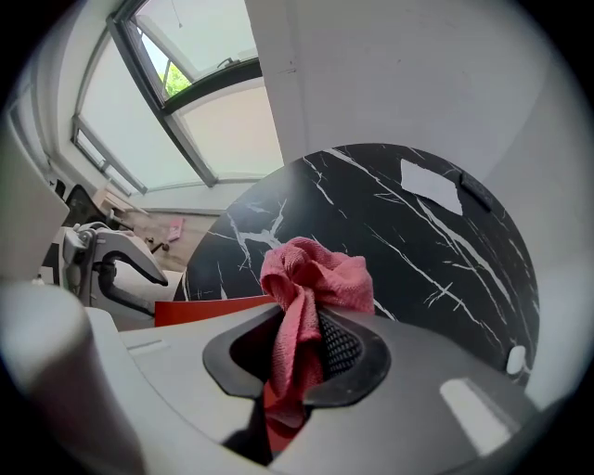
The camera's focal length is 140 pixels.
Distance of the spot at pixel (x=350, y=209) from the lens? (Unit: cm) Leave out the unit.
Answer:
19.7
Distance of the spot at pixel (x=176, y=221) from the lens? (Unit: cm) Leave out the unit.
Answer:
124.1
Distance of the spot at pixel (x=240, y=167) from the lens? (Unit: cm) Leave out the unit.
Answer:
112.1
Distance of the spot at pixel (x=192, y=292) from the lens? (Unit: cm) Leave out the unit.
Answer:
16.7
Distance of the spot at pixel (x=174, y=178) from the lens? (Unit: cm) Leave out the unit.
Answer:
131.0
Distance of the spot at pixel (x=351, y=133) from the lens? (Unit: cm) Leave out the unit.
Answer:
44.0
